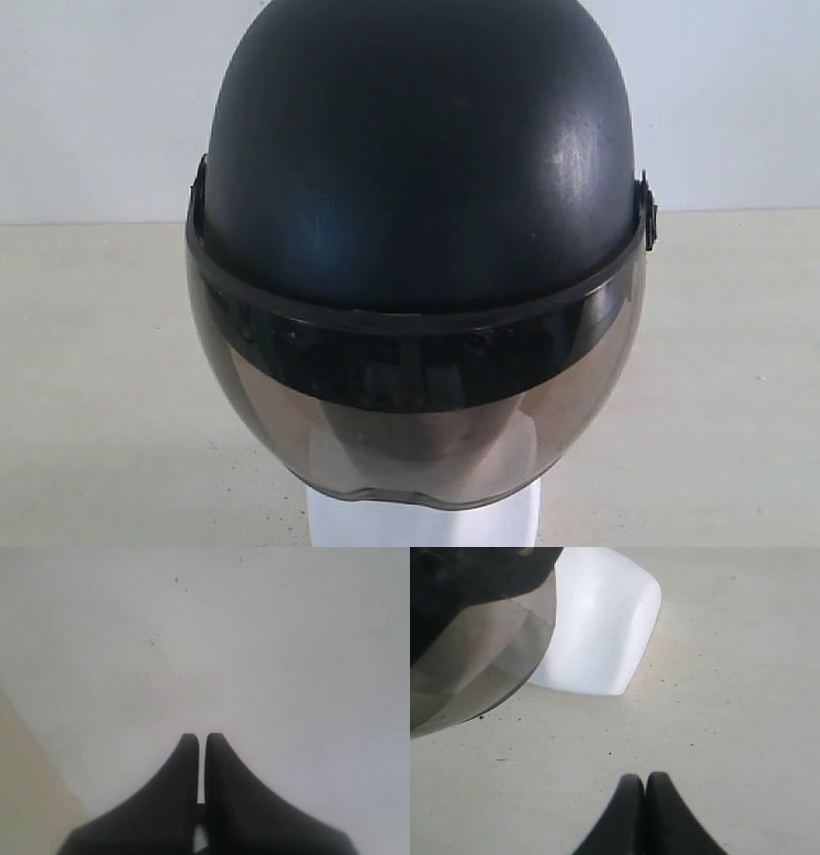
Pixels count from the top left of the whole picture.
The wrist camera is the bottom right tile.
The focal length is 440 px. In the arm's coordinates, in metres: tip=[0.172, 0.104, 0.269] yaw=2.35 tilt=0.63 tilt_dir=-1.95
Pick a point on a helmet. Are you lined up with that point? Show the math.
Helmet: pixel (412, 571)
Where the gripper would land if lowered vertically: (727, 791)
Offset right in the picture ≈ -0.070 m
Offset up in the picture ≈ 0.069 m
Picture right, in the arm's axes = (cos(yaw), sin(yaw)) = (cos(2.35), sin(2.35)) = (-0.703, 0.711)
Picture up, in the arm's axes = (-sin(yaw), cos(yaw)) = (-0.711, -0.703)
Move = offset right × picture right + offset up × picture up = -0.070 × (-0.703, 0.711) + 0.069 × (-0.711, -0.703) = (0.000, -0.098) m
Target = tip + move = (0.172, 0.104) + (0.000, -0.098) = (0.172, 0.006) m
Length of the move = √(0.000² + (-0.098)²) = 0.098 m
Lined up (within 0.02 m)? 0.098 ≥ 0.02, so no
